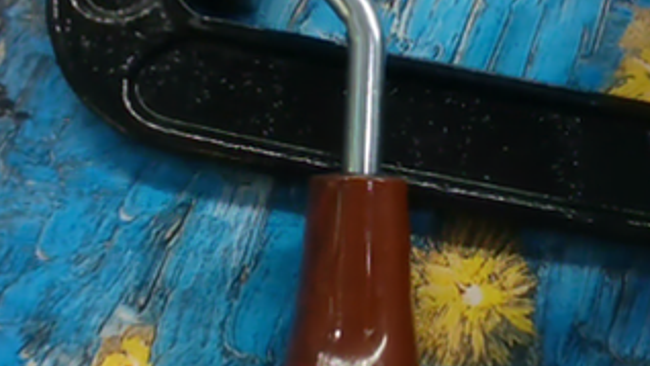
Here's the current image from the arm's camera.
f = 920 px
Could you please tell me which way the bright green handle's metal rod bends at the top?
To the left, but the handle is reddish-brown, not green.

Based on this photo, what's the distance between pixel (x=454, y=140) and the spot at (x=422, y=99)?
Somewhere around 0.7 in.

How much distance separates the camera from the spot at (x=422, y=99)?
About 12.0 in from the camera.

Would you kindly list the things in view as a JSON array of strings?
["reddish-brown handle", "bent silver metal rod", "long black bar-like object", "blue surface with yellow flower-like shapes"]

What's the distance from my viewpoint to pixel (x=389, y=33)?
Depth: 12.7 in.

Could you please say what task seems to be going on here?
Possibly handling or picking up a tool

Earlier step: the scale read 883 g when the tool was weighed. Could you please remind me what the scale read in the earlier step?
883 g

